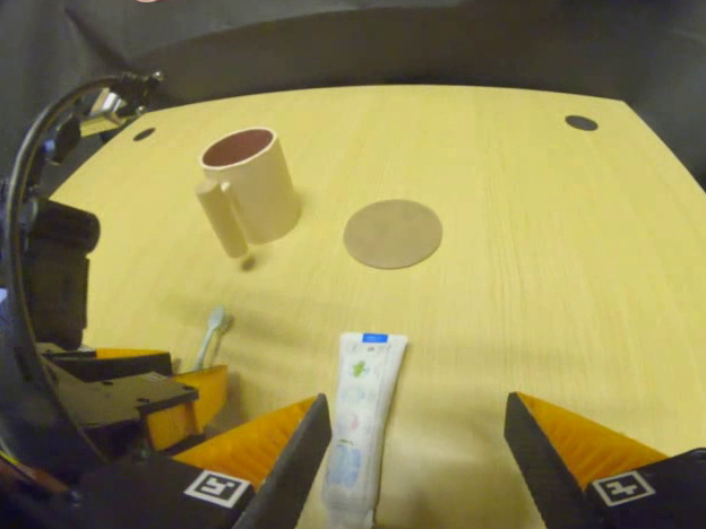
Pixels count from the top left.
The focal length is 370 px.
- nearer the camera? the spot at 223,458 or the soft toothpaste at pixel 360,427
- the spot at 223,458
- How far is the spot at 351,439 from where the picture was taken?
- ~19cm
- Tell which is farther away: the spot at 396,408 or the spot at 319,71.
- the spot at 319,71
